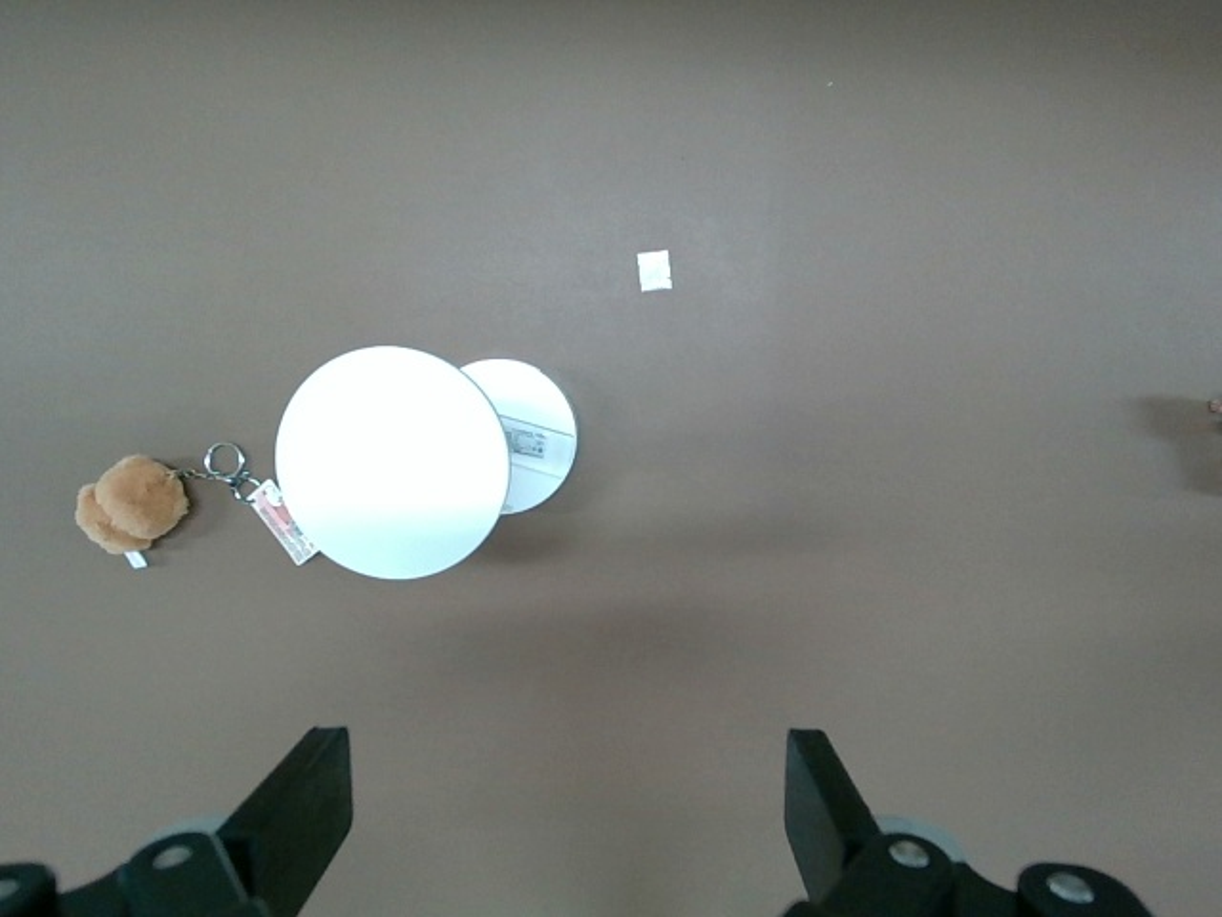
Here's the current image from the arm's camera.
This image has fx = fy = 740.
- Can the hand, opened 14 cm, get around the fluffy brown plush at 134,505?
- Yes
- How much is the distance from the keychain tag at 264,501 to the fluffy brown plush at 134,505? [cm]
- 9.0 cm
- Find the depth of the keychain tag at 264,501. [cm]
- 59.6 cm
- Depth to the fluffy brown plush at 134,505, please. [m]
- 0.557 m
